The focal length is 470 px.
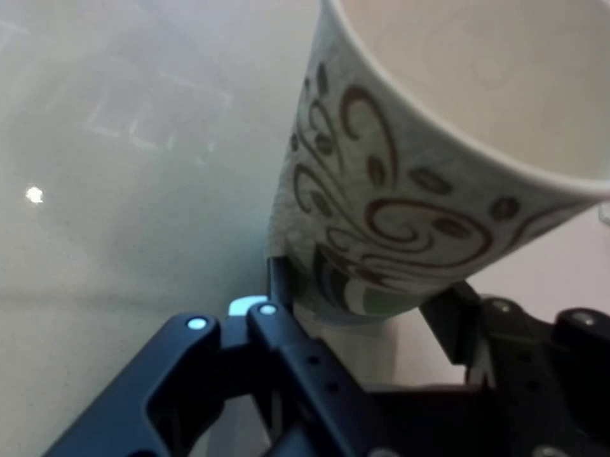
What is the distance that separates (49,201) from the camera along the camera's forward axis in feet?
0.576

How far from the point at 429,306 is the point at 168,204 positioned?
0.360 ft

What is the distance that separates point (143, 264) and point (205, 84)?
107 millimetres

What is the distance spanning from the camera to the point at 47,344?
0.149 metres

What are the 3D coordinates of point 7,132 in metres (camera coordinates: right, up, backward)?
(-0.124, 0.040, -0.186)

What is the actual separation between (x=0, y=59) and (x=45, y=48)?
0.021 m

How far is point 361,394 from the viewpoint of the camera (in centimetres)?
8.6

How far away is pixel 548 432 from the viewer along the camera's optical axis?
0.250ft

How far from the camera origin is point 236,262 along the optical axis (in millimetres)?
185

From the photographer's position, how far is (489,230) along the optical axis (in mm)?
84

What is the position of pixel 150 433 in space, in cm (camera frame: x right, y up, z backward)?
(-2.8, -3.7, -8.3)

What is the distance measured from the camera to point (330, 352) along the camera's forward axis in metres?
0.100

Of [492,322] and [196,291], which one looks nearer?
[492,322]

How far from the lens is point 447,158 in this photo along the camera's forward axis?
7.3 cm

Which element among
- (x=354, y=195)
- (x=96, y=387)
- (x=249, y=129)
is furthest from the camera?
(x=249, y=129)

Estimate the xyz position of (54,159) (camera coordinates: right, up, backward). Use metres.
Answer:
(-0.103, 0.028, -0.186)

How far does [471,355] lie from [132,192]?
13.9cm

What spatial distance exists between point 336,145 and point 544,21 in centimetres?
5.6

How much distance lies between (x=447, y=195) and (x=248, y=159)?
0.484 ft

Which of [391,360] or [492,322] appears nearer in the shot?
[492,322]

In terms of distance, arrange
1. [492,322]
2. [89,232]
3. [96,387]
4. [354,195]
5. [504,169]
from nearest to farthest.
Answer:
[504,169] < [354,195] < [492,322] < [96,387] < [89,232]

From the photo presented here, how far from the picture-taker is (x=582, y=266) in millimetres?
240

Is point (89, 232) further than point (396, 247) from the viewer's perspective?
Yes
